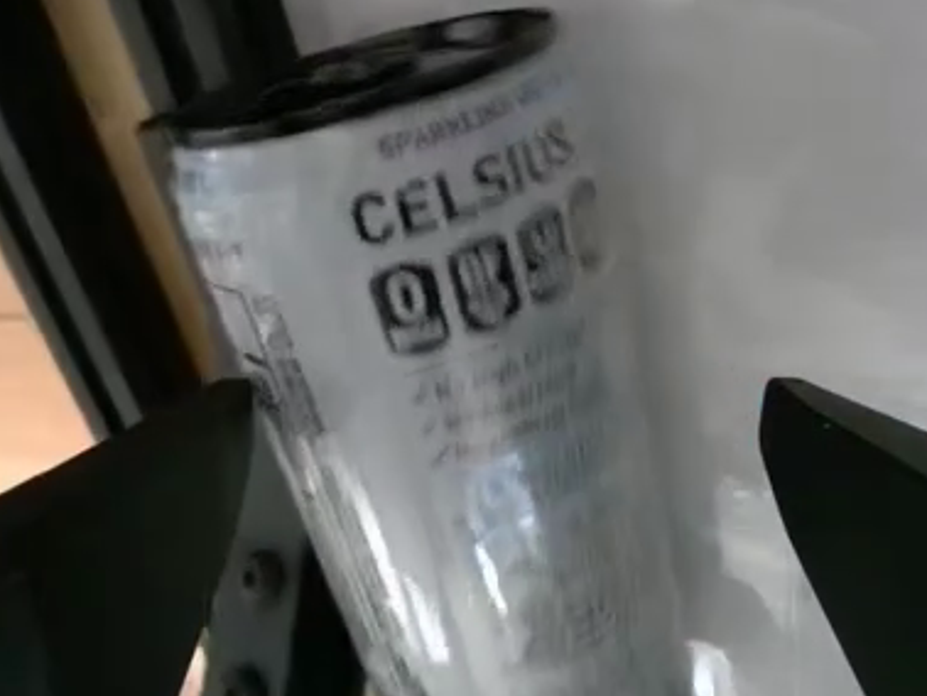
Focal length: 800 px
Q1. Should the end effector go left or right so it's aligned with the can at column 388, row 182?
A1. Left

